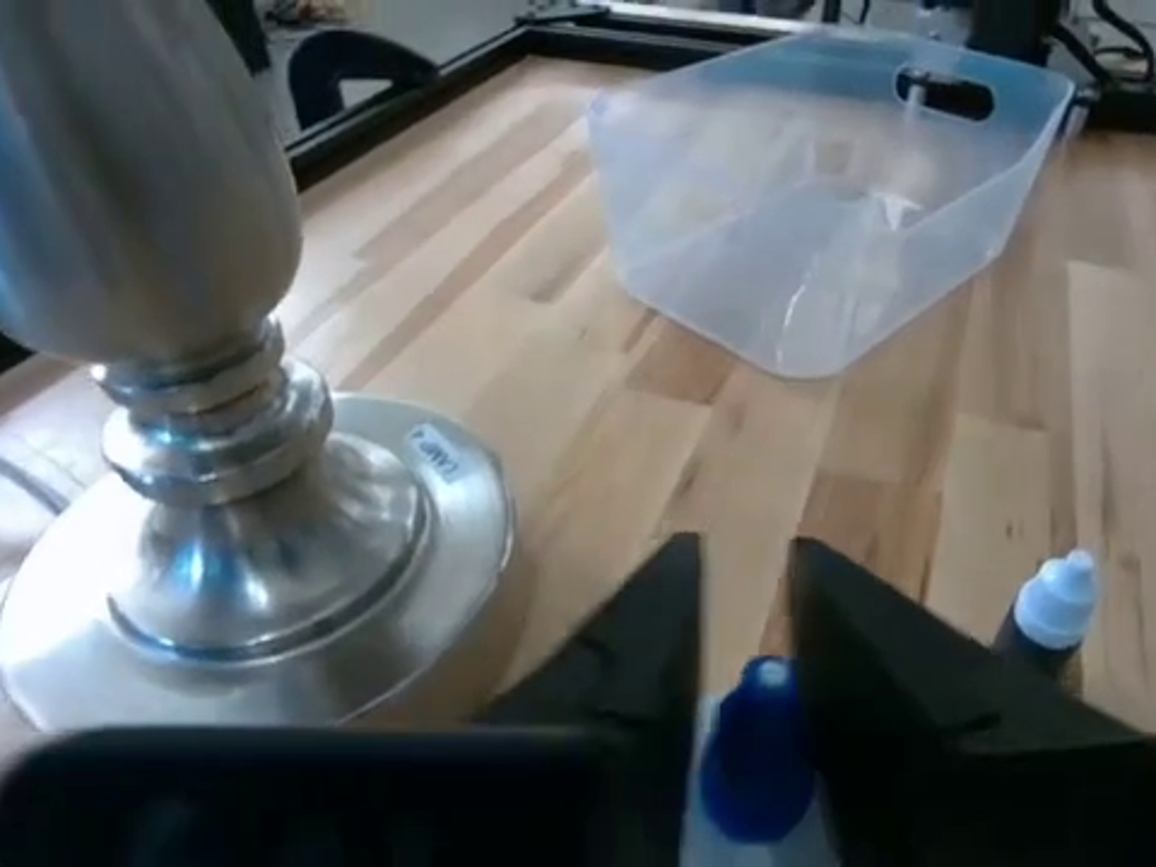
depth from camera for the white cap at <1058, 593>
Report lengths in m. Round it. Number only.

0.19

